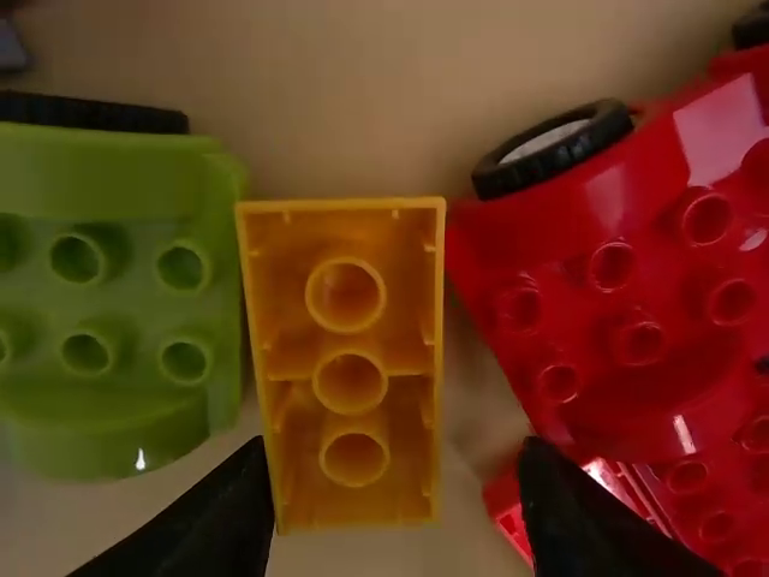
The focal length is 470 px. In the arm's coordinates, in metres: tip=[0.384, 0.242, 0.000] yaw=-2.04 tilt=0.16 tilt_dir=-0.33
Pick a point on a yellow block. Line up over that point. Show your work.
Yellow block: at (351, 421)
Spot straight below the gripper: (397, 463)
Offset right in the picture ~ -0.009 m
Offset up in the picture ~ 0.011 m
Picture right, in the arm's axes = (cos(yaw), sin(yaw)) = (cos(-2.04), sin(-2.04)) = (-0.452, -0.892)
Picture up, in the arm's axes = (-sin(yaw), cos(yaw)) = (0.892, -0.452)
Move = offset right * picture right + offset up * picture up = -0.009 * (-0.452, -0.892) + 0.011 * (0.892, -0.452) = (0.014, 0.003) m
Goal = tip + move = (0.384, 0.242) + (0.014, 0.003) = (0.398, 0.245) m
Distance to move = sqrt(0.014**2 + 0.003**2) = 0.014 m
Lined up before the move (within 0.02 m)? 0.014 < 0.02, so yes
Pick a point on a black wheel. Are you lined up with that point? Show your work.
Black wheel: at (553, 150)
Spot straight below the gripper: (397, 463)
Offset right in the picture ~ 0.024 m
Offset up in the picture ~ 0.061 m
Picture right, in the arm's axes = (cos(yaw), sin(yaw)) = (cos(-2.04), sin(-2.04)) = (-0.452, -0.892)
Picture up, in the arm's axes = (-sin(yaw), cos(yaw)) = (0.892, -0.452)
Move = offset right * picture right + offset up * picture up = 0.024 * (-0.452, -0.892) + 0.061 * (0.892, -0.452) = (0.044, -0.049) m
Goal = tip + move = (0.384, 0.242) + (0.044, -0.049) = (0.428, 0.193) m
Distance to move = sqrt(0.044**2 + (-0.049)**2) = 0.066 m
Lined up (within 0.02 m)? 0.066 >= 0.02, so no
